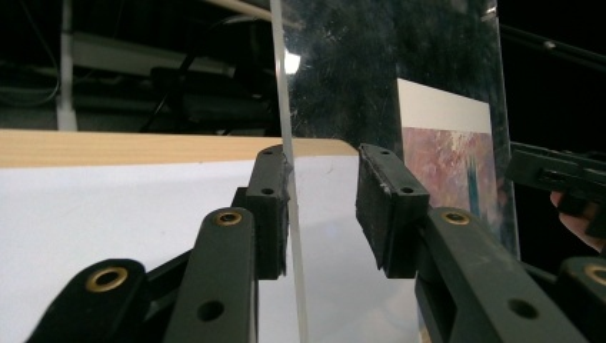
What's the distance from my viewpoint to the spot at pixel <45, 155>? roughly 12.6 inches
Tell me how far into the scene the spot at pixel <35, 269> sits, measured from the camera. roughly 8.7 inches
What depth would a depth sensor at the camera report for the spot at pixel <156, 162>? roughly 14.9 inches
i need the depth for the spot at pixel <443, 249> roughly 2.5 inches
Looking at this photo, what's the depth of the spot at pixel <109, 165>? roughly 13.4 inches
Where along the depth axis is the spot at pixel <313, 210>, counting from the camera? roughly 4.5 inches
